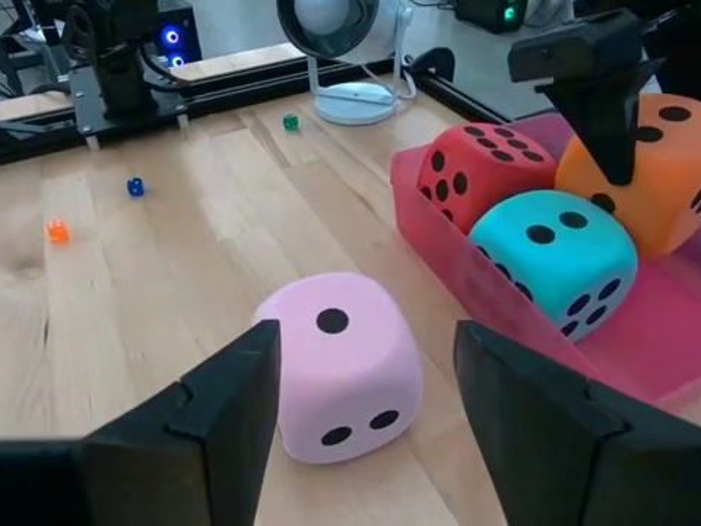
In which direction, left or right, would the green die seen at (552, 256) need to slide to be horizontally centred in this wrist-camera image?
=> left
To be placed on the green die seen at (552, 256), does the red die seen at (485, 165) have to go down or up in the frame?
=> down
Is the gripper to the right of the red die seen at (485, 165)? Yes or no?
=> No.
